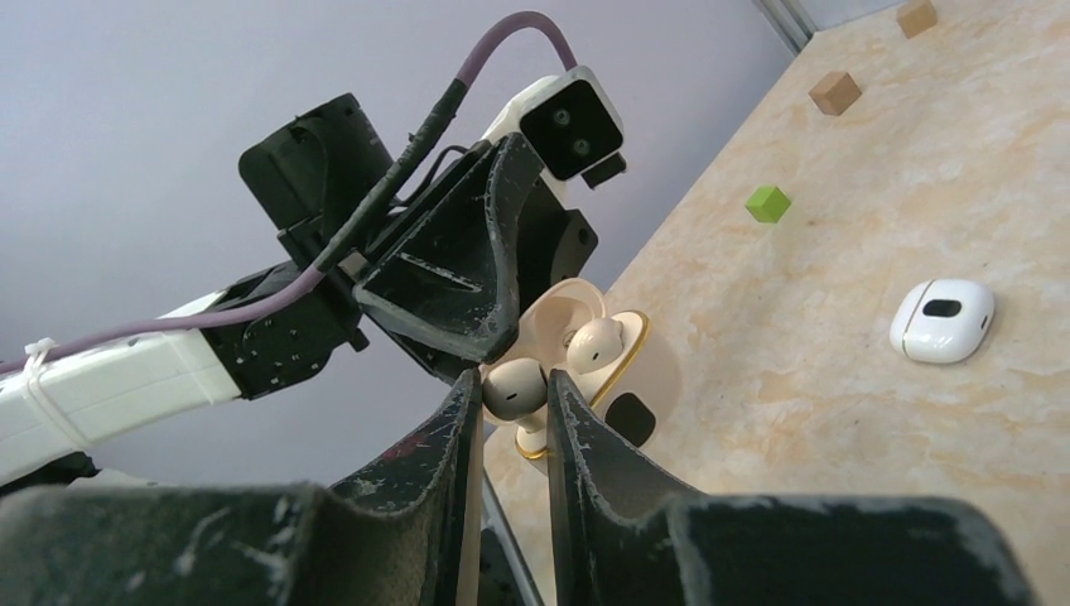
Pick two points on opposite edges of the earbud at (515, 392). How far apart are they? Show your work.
Actual size: about 1.5 cm
Endpoints: (505, 362), (524, 417)
Apparent size = sqrt((524 - 505)^2 + (417 - 362)^2) = 58 px
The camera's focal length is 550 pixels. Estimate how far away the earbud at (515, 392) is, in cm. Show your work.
Distance = focal length * actual size / apparent size = 550 * 1.5 / 58 = 14.2 cm
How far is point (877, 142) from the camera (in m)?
0.481
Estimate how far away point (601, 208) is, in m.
0.730
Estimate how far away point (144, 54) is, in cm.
55.5
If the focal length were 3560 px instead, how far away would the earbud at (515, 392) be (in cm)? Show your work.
Distance = focal length * actual size / apparent size = 3560 * 1.5 / 58 = 92.1 cm
